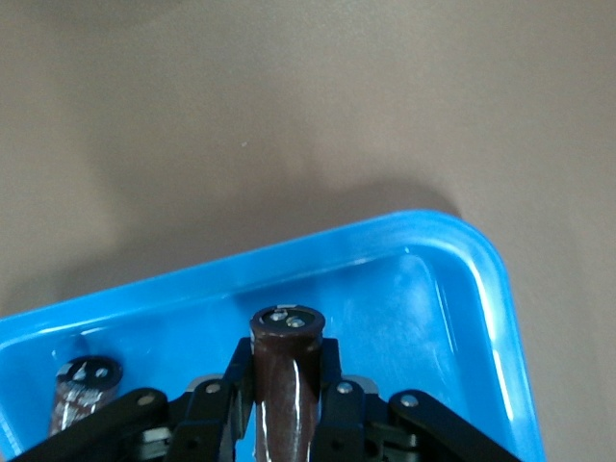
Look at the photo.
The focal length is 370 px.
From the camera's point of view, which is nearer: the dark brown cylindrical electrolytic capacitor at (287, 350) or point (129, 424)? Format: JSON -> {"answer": "point (129, 424)"}
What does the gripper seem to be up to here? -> Picking up or placing a cylindrical part
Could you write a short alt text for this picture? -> Black gripper holding a brown cylinder over a blue tray
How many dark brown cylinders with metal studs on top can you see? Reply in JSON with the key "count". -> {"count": 2}
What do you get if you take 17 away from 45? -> 28
